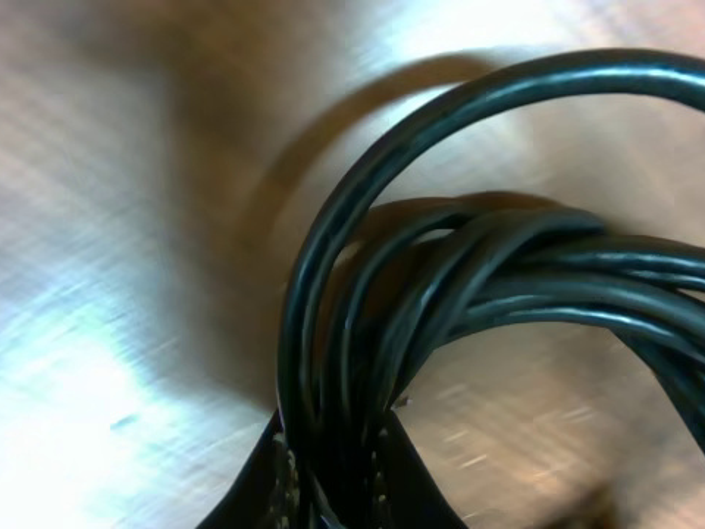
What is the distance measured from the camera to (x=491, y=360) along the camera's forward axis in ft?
0.324

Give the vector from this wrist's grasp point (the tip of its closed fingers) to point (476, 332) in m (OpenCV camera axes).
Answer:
(0.027, -0.020, 0.000)

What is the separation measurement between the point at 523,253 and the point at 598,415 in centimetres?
5.2

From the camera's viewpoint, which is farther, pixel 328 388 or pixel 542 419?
pixel 542 419

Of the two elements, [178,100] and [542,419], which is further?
[542,419]

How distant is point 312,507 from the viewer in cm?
8.9

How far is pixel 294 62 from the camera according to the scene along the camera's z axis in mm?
72

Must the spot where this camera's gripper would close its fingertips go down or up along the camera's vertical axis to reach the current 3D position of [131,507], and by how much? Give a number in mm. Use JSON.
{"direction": "down", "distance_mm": 17}

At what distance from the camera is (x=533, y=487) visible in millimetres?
115

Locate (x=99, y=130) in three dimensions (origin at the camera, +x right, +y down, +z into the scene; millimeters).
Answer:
(-38, -20, 71)

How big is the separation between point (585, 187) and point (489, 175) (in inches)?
0.75

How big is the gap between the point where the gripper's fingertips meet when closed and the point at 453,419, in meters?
0.025

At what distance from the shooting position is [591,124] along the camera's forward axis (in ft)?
0.271

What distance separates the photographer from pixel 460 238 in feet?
0.266

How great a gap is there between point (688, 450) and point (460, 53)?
0.113 meters

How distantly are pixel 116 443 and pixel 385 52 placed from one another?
87 mm

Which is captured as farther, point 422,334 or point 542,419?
point 542,419

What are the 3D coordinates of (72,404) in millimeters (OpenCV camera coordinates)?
(-52, 26, 88)

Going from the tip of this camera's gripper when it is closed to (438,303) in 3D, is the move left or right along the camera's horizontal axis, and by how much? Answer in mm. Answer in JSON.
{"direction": "right", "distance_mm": 17}

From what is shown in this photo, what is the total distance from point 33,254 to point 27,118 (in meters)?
0.022

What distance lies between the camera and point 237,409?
9.4cm

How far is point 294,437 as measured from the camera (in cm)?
8.2

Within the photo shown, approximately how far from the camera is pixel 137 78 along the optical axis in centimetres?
6.9

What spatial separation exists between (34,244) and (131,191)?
1.8 cm

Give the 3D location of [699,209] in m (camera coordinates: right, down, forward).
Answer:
(0.067, -0.011, 0.093)
